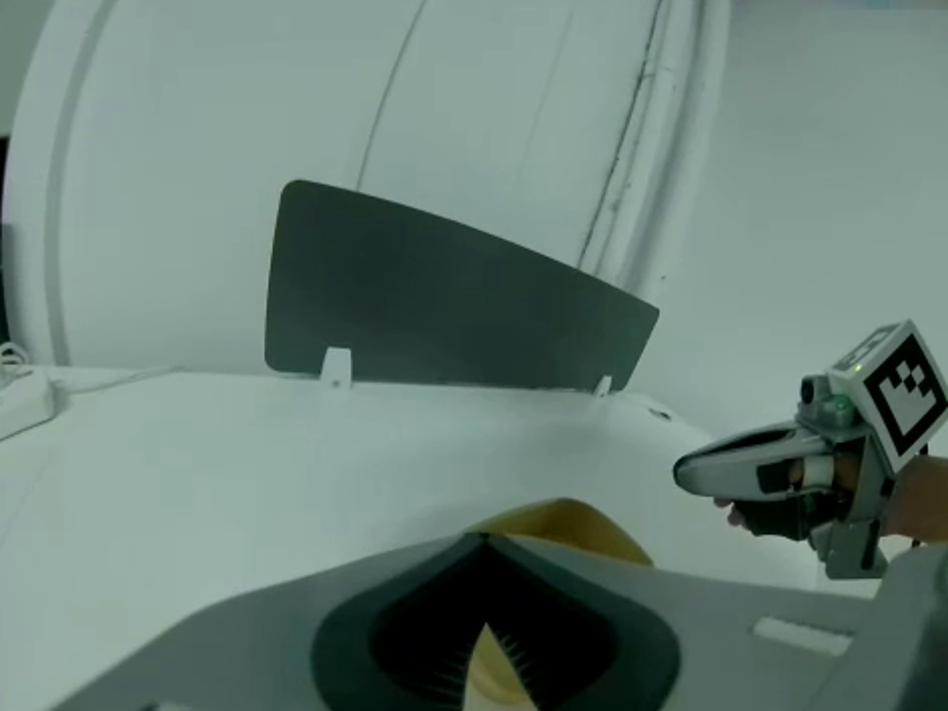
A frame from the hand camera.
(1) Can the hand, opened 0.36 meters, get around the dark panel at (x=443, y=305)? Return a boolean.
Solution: true
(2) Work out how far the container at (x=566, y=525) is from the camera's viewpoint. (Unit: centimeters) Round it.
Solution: 26 centimeters or so.
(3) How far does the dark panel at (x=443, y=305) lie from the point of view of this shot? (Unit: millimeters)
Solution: Roughly 421 millimeters.
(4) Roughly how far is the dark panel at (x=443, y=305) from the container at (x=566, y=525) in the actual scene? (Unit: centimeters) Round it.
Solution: It's about 32 centimeters.
